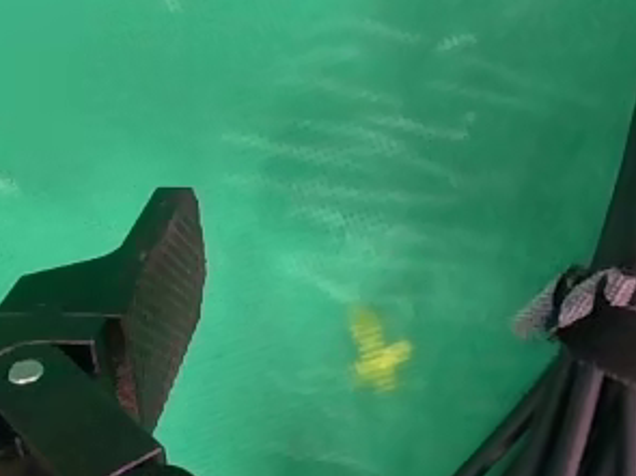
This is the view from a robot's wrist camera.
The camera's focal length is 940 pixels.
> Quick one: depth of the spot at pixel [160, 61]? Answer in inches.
approximately 6.8 in
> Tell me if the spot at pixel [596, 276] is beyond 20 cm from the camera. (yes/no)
no
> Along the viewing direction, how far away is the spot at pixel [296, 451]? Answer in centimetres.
approximately 18.3 cm
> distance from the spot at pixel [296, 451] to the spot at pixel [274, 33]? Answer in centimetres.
approximately 7.8 cm
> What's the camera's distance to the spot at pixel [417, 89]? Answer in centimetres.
approximately 16.2 cm
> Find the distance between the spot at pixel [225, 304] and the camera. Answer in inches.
approximately 7.1 in
